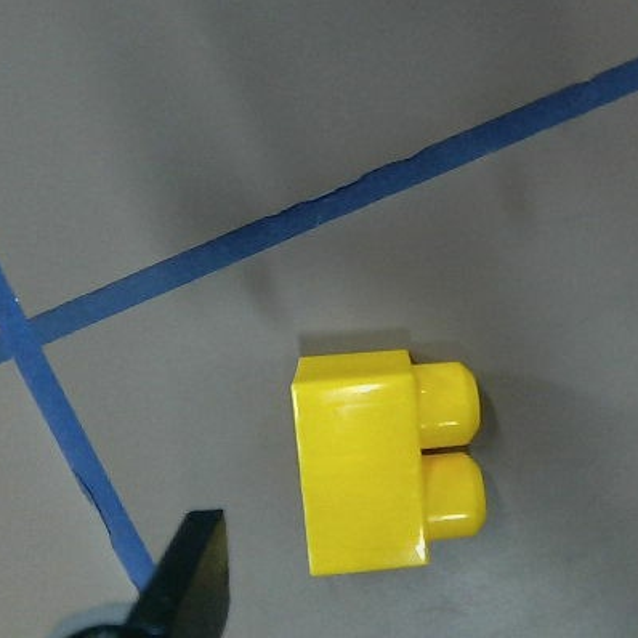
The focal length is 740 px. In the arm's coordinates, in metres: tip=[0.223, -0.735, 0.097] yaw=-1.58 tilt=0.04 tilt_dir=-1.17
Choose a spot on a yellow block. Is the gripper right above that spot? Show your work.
Yellow block: at (366, 464)
Where the gripper would land: (435, 424)
Error right in the image ≈ -0.021 m
Error up in the image ≈ -0.010 m
Image right, in the arm's axes = (cos(yaw), sin(yaw)) = (cos(-1.58), sin(-1.58)) = (-0.009, -1.000)
Image up, in the arm's axes = (-sin(yaw), cos(yaw)) = (1.000, -0.009)
Move = error right * image right + error up * image up = -0.021 * (-0.009, -1.000) + (-0.010) * (1.000, -0.009) = (-0.010, 0.021) m
Goal = tip + move = (0.223, -0.735) + (-0.010, 0.021) = (0.213, -0.714) m
Distance to move = sqrt((-0.010)^2 + 0.021^2) = 0.023 m
Lined up (within 0.02 m)? 0.023 >= 0.02, so no
